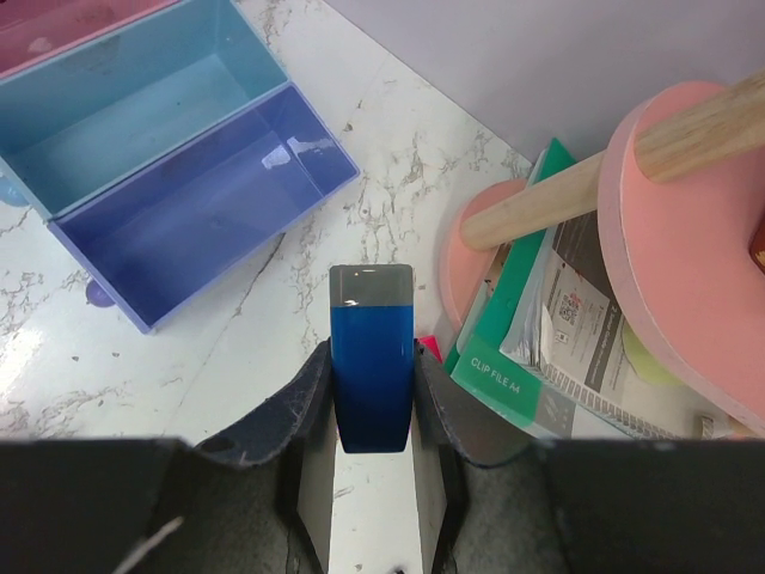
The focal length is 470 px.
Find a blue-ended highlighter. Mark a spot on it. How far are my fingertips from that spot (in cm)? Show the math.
Where the fingertips would meet: at (374, 353), depth ≈ 14.9 cm
Blue-ended highlighter: at (371, 295), depth ≈ 12.2 cm
Ahead = object depth − fingertip depth = 12.2 − 14.9 = -2.7 cm
Right of the fingertips ≈ 0.0 cm
Down from the fingertips ≈ -1.9 cm
Straight-line distance = √(ahead² + right² + down²) = √((-2.7)² + 0.0² + (-1.9)²) = 3.3 cm
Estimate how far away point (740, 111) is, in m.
0.195
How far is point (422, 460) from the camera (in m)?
0.105
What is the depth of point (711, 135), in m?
0.208
